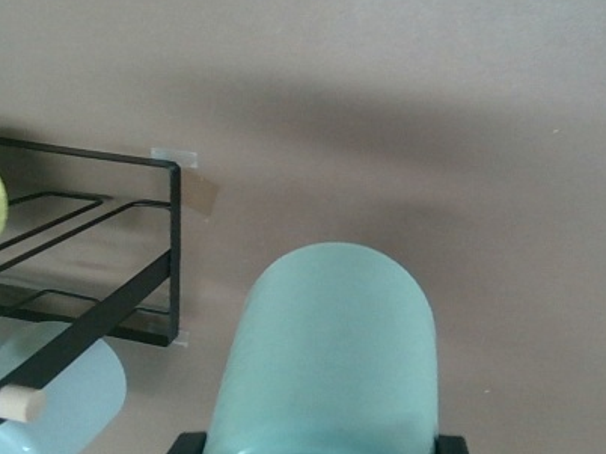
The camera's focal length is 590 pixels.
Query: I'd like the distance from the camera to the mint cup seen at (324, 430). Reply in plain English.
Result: The mint cup seen at (324, 430) is at a depth of 125 mm.
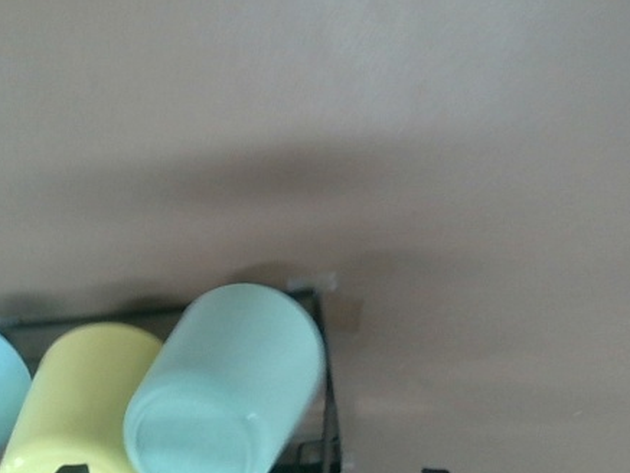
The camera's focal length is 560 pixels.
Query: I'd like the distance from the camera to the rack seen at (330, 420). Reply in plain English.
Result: The rack seen at (330, 420) is at a depth of 353 mm.
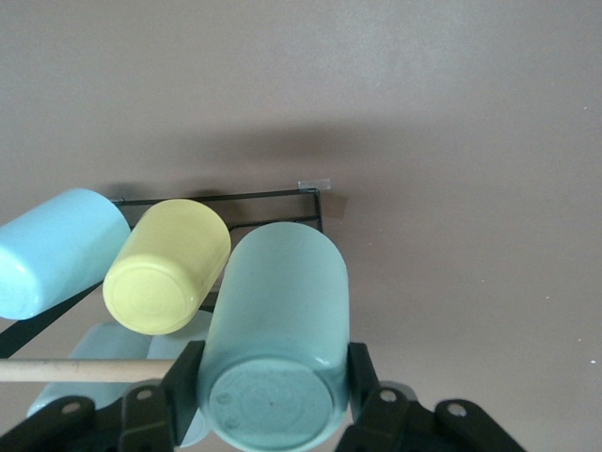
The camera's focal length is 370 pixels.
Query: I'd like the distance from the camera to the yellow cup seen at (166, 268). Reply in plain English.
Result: The yellow cup seen at (166, 268) is at a depth of 214 mm.
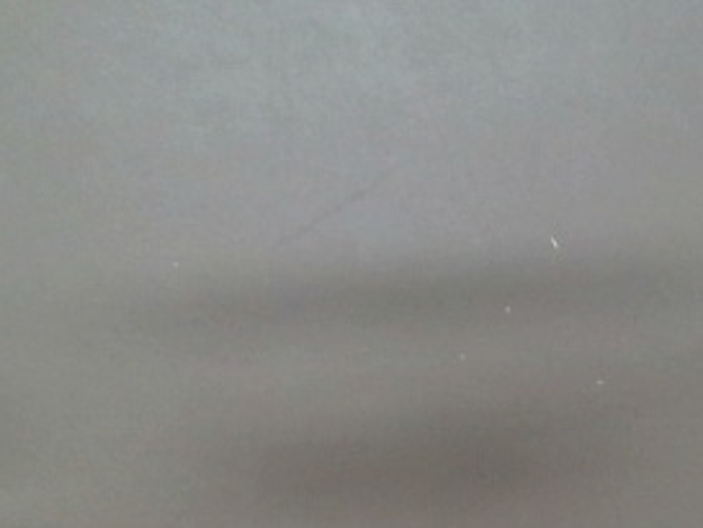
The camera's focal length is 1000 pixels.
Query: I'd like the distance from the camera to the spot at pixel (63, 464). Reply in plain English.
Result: The spot at pixel (63, 464) is at a depth of 545 mm.
